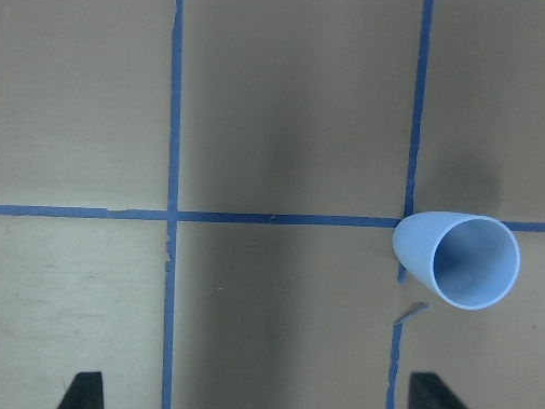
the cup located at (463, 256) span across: 0.10 metres
